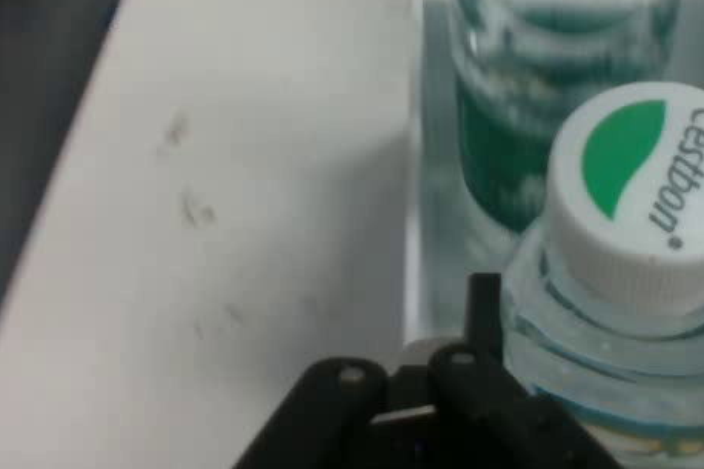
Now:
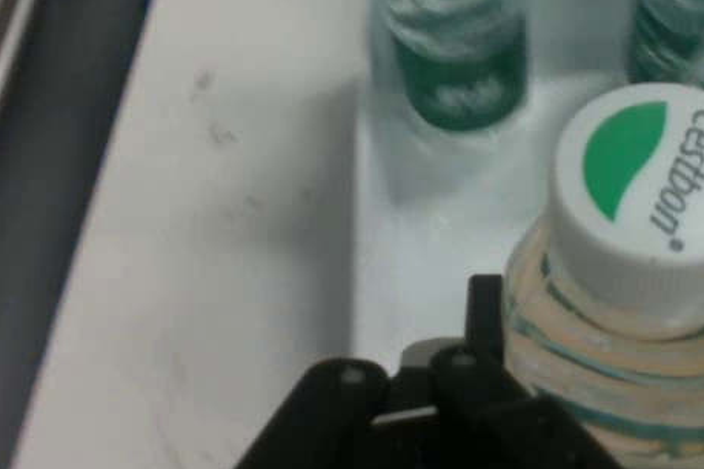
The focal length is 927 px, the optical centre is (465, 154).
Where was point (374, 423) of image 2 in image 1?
on the gripper
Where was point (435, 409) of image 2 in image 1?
on the gripper
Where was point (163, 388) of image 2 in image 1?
out of view
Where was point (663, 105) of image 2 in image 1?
moved
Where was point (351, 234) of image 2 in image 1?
hidden
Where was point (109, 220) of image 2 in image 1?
[31, 323]
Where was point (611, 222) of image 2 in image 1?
moved
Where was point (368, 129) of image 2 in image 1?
[417, 225]
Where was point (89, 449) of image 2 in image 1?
out of view
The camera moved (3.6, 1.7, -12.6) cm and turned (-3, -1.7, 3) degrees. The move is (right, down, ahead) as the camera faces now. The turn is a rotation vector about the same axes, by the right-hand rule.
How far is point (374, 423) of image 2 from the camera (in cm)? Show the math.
Same point in image 1: it moves with the camera, so can't triangulate
Depth by eye ≈ 12.6 cm
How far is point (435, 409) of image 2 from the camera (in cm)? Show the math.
Same point in image 1: it moves with the camera, so can't triangulate
Depth by eye ≈ 13.1 cm
